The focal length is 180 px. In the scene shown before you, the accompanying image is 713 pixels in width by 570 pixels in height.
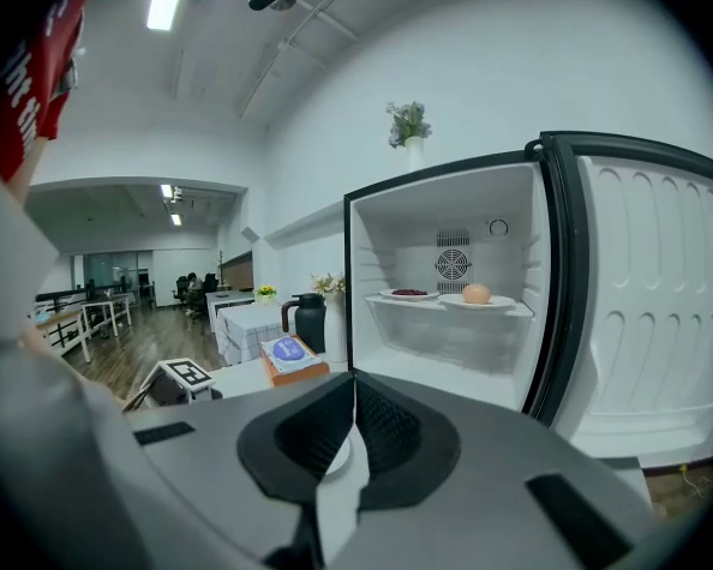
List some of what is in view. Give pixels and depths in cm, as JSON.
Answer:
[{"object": "fridge shelf", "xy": [427, 305], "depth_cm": 35.0}]

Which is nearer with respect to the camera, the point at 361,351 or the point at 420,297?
the point at 420,297

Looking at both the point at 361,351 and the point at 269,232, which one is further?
the point at 269,232

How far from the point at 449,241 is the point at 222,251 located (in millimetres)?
5643

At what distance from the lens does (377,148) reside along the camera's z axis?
0.855 m

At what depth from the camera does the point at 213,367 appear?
1.630 metres

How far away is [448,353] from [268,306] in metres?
1.449

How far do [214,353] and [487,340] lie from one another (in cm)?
284.1

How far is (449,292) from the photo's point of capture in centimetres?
47.2

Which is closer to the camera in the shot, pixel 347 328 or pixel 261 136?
pixel 347 328

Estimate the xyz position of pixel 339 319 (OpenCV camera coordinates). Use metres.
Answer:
(-0.056, 0.112, 0.571)

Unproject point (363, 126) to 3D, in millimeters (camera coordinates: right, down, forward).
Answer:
(38, -974, 901)

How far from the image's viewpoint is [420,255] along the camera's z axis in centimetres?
52.2

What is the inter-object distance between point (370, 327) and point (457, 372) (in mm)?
247

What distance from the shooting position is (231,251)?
12.018ft

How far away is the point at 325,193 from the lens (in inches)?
46.17

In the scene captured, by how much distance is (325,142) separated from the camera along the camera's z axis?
1.142 meters

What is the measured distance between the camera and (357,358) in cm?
44.6
